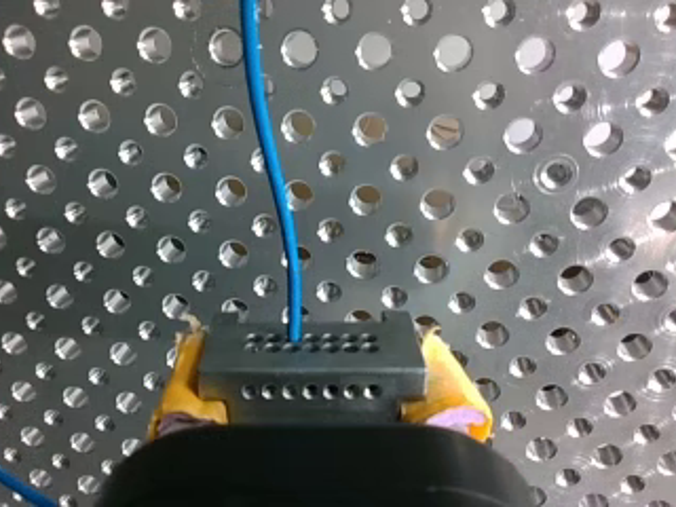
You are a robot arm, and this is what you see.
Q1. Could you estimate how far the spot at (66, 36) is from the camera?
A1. Approximately 6.9 inches.

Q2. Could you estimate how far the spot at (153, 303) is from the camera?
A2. Approximately 8.1 inches.

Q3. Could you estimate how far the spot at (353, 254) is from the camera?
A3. Approximately 7.6 inches.

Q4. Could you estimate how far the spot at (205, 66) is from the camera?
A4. Approximately 6.9 inches.

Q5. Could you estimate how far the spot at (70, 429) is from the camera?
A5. Approximately 9.1 inches.

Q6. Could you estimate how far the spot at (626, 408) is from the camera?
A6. Approximately 8.0 inches.

